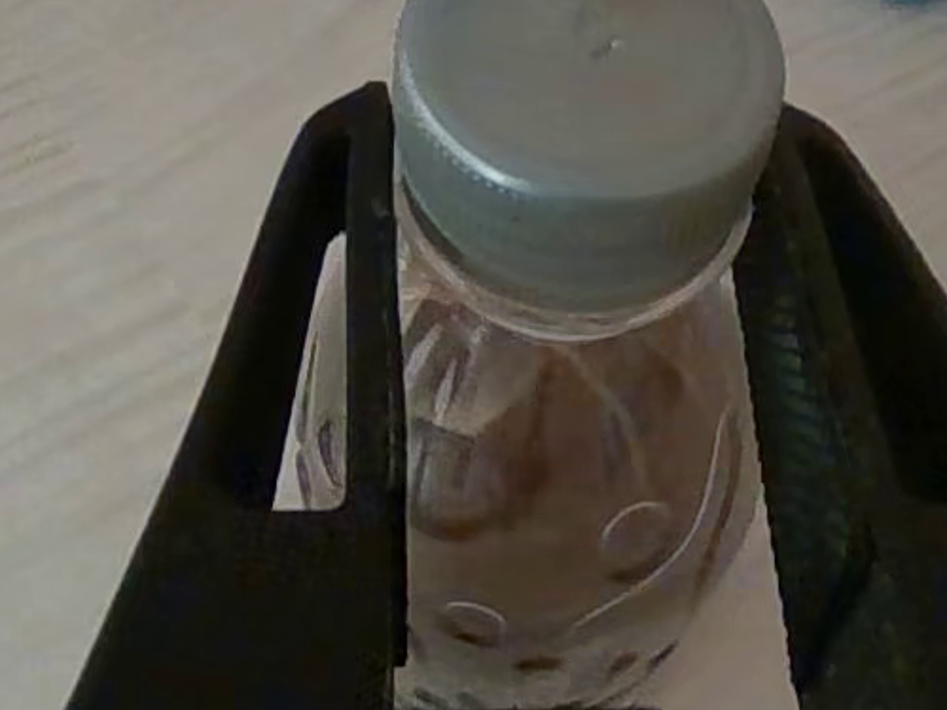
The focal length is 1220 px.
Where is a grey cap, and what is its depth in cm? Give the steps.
Pixel: (591, 69)
Endpoints: (396, 55), (764, 160)
Size in the image = √((764 - 396)² + (160 - 55)²) = 383 px
Physical size ≈ 3.4 cm
Distance = focal length × physical size / size in the image = 1220 × 3.4 / 383 = 10.8 cm
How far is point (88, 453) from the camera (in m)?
0.312
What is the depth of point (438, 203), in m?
0.111
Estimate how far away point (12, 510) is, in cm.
30.3
